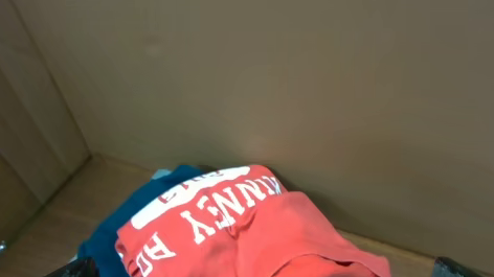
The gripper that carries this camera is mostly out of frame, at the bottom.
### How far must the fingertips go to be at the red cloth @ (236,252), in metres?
0.237

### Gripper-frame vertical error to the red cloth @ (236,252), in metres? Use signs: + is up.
-0.154

